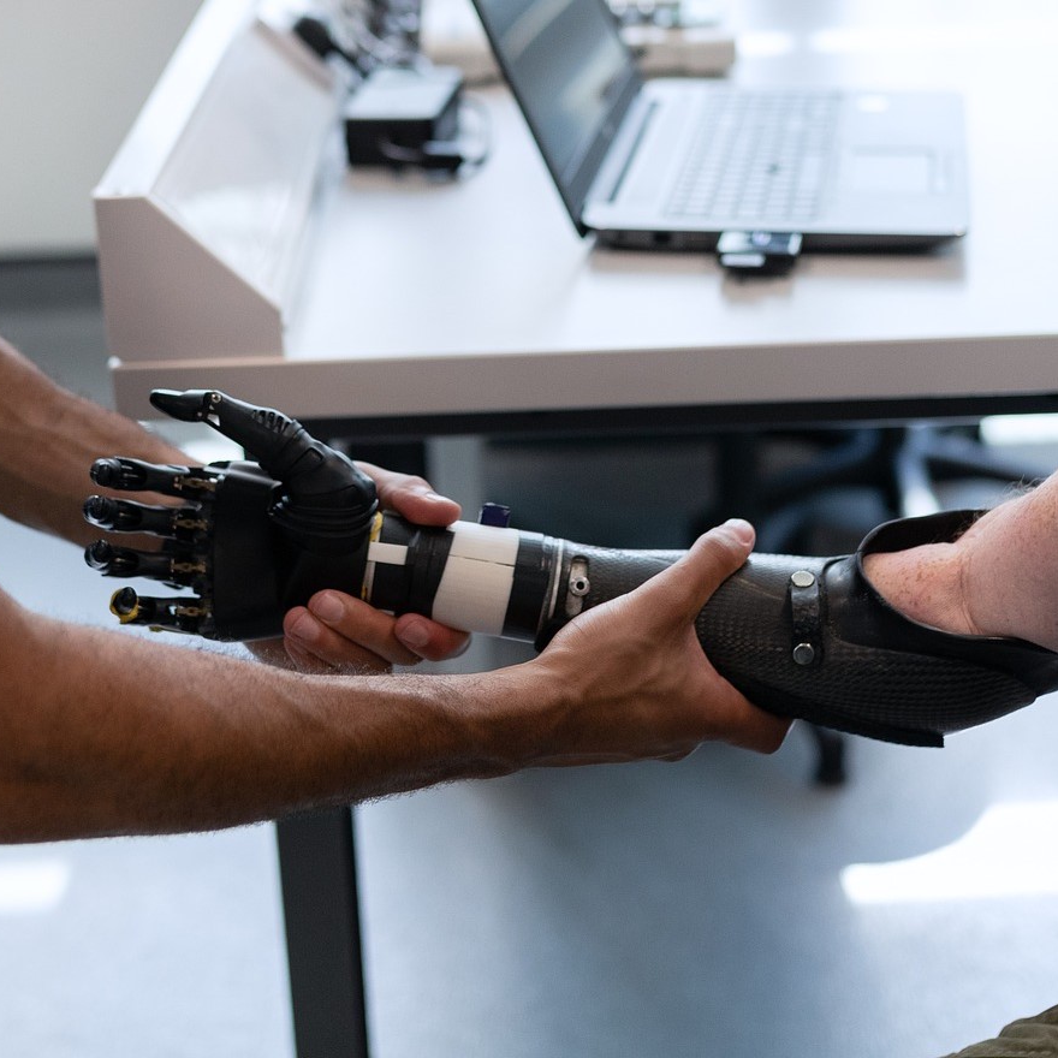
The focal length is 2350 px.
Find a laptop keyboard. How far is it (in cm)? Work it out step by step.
Position in the image: (758, 158)
Edge pixels: (670, 202), (836, 118)
Size in the image = √((836 - 670)² + (202 - 118)²) = 186 px
Physical size ≈ 12.2 cm
Distance = focal length · physical size / size in the image = 2350 · 12.2 / 186 = 154.1 cm
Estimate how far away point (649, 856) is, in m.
1.86
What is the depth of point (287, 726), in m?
1.05
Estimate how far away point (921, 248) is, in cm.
139.5
